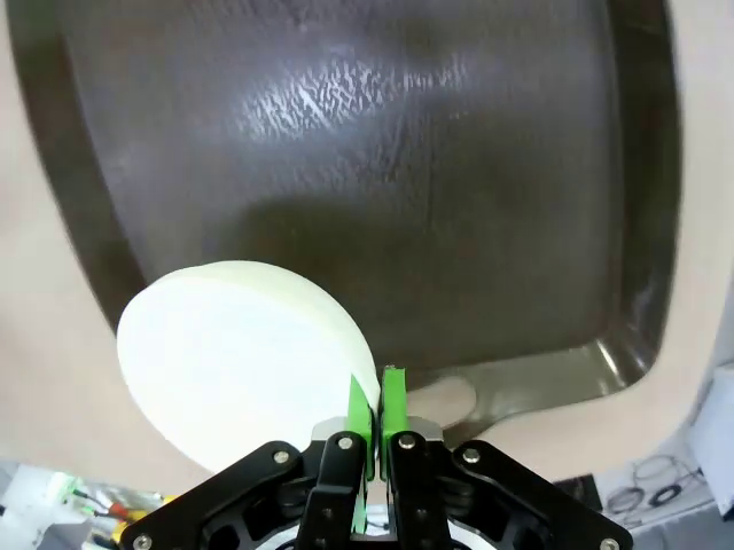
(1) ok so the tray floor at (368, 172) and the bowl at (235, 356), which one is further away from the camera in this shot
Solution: The tray floor is farther.
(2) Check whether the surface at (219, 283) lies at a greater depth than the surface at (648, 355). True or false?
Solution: false
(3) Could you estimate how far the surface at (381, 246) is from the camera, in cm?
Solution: Around 18.7 cm.
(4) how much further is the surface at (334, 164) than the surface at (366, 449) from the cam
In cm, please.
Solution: It's 6.4 cm deeper.
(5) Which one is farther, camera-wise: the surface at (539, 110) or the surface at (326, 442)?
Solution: The surface at (539, 110) lies farther out.
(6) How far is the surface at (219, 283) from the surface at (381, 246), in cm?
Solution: The distance is about 8.7 cm.
